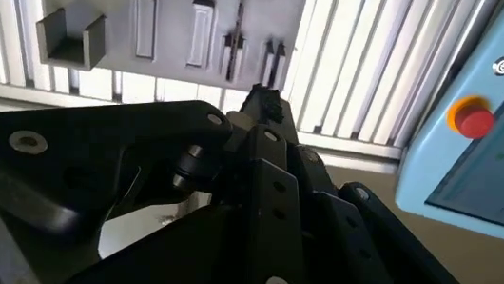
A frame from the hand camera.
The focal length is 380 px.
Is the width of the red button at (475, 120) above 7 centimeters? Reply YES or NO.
NO
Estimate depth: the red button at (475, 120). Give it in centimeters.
31.6 centimeters
